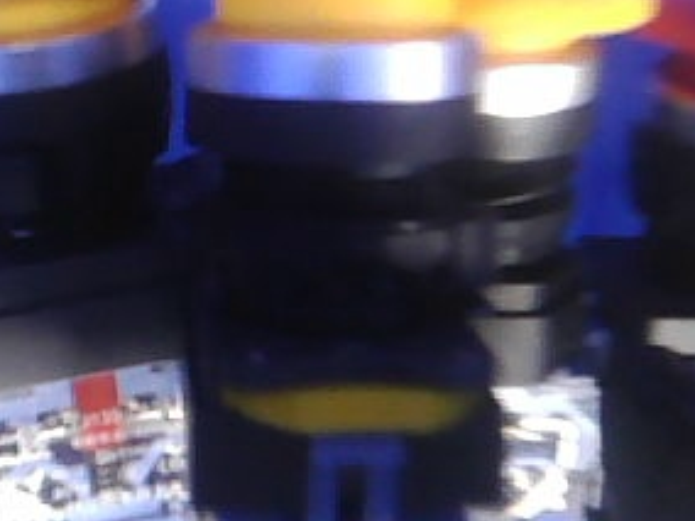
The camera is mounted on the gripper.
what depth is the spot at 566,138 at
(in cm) around 13.8 cm
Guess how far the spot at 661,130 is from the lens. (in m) around 0.156 m
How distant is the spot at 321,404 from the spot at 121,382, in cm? around 3.9 cm
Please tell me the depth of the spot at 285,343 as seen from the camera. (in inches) around 4.4 in
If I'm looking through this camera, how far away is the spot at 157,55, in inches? around 5.3 in
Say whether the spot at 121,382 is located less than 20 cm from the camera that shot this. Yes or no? yes
